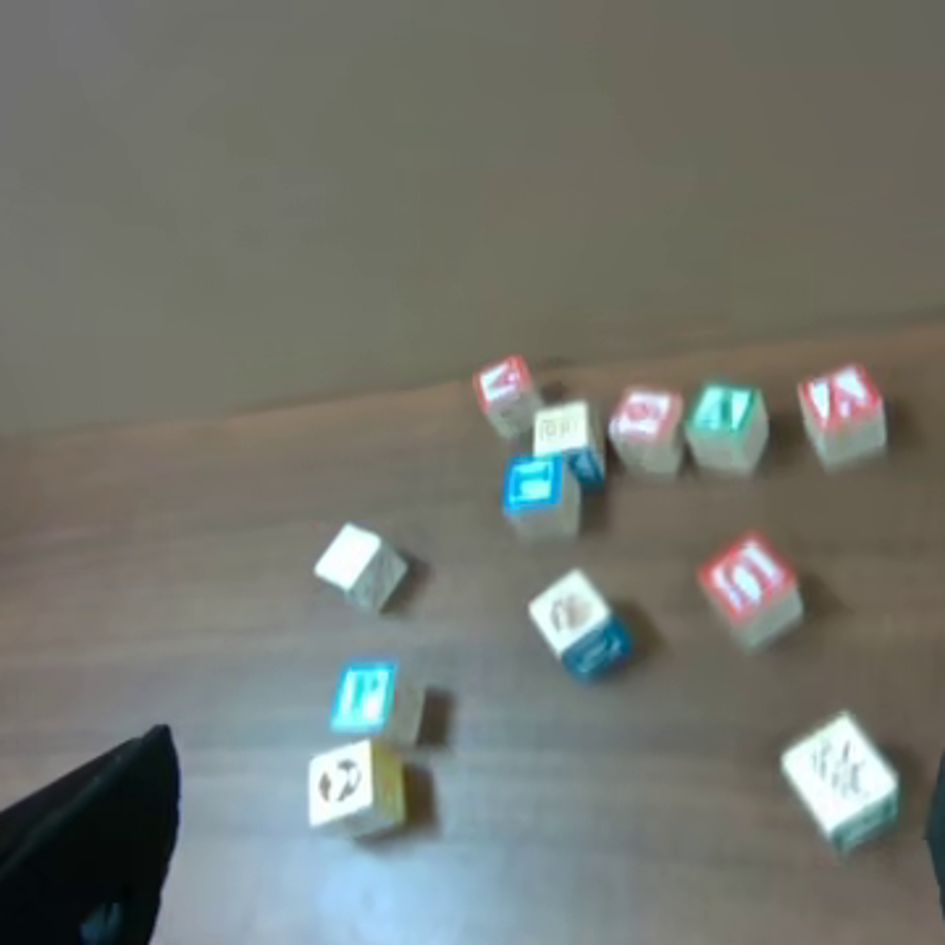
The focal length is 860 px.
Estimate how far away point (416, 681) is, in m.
0.418
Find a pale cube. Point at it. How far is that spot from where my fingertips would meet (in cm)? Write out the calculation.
Where the fingertips would meet: pixel (551, 782), depth ≈ 9.5 cm
Pale cube: pixel (843, 778), depth ≈ 29.7 cm
Forward = object depth − fingertip depth = 29.7 − 9.5 = 20.2 cm
Right of the fingertips ≈ 10.2 cm
Down from the fingertips ≈ 7.3 cm
Straight-line distance = √(forward² + right² + down²) = √(20.2² + 10.2² + 7.3²) = 23.8 cm
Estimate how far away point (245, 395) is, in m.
0.595
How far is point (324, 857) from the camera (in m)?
0.381
